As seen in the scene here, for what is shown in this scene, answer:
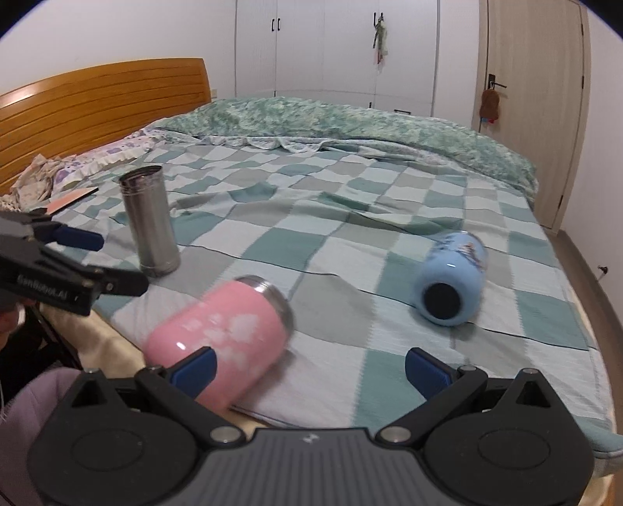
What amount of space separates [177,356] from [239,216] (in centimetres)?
39.6

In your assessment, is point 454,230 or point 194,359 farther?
point 454,230

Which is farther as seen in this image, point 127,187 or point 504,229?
point 504,229

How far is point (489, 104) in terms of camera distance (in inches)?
57.76

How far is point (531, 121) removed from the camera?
1.39 metres

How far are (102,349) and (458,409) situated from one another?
34.9 centimetres

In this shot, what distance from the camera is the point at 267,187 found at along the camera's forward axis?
61.3 cm

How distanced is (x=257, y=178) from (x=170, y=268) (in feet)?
1.37

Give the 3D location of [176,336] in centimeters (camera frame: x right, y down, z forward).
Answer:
(-9.2, 3.8, 17.6)

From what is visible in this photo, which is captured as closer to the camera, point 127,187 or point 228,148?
point 127,187

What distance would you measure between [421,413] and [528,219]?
0.72 meters

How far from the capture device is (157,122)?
1226mm

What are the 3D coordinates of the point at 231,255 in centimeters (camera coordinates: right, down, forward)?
(-12.2, -3.7, 41.4)

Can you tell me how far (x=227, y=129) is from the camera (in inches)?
45.80

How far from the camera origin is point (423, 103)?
67.02 inches

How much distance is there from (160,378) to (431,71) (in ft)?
7.46

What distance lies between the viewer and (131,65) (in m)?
1.15

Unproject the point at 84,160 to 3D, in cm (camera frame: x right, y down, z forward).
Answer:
(-98.9, -51.5, 87.0)

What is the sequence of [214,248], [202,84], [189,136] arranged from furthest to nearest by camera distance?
[202,84] > [189,136] > [214,248]

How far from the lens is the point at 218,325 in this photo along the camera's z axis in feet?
0.64

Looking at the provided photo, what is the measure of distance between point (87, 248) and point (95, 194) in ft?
2.33

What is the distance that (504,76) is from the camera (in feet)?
4.29

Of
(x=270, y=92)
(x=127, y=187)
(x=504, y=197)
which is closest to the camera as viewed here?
(x=127, y=187)
